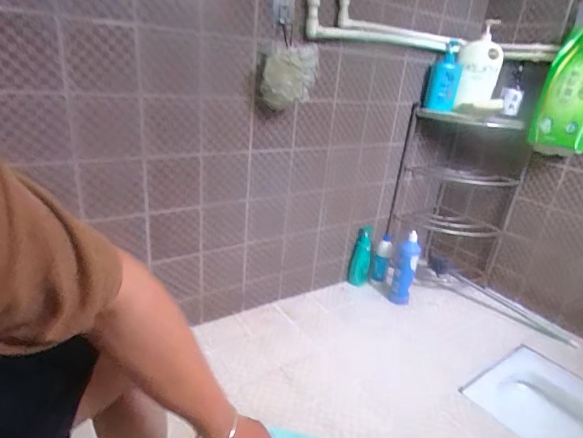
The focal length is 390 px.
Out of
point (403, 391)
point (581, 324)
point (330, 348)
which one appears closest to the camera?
point (403, 391)

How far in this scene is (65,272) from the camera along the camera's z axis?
11.22 inches

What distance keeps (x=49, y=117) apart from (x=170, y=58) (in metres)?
0.299

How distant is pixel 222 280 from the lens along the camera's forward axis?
1238 millimetres

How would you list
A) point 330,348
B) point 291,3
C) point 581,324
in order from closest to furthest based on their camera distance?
point 291,3 → point 330,348 → point 581,324

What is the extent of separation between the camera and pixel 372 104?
4.137 feet

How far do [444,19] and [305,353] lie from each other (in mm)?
1029

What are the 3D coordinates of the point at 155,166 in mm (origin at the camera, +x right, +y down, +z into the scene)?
(-354, -137, 1003)

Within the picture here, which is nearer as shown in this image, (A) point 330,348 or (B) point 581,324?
(A) point 330,348

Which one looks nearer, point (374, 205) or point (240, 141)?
point (240, 141)

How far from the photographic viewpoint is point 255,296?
1337mm

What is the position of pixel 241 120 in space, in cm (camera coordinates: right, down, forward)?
(-14.0, -27.9, 109.1)

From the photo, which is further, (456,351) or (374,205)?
(374,205)

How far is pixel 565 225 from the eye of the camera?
1331mm

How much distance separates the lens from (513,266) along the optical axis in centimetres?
148.5

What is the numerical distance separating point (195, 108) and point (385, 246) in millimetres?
876

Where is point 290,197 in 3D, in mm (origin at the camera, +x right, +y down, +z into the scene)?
(-2, -69, 1249)

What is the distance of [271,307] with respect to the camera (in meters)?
1.378

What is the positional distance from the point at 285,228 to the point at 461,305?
74.8cm

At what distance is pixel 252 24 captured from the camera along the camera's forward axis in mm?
1097

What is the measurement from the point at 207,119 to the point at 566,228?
124.9 centimetres

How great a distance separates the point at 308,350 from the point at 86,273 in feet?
3.125

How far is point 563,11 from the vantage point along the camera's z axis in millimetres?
1067
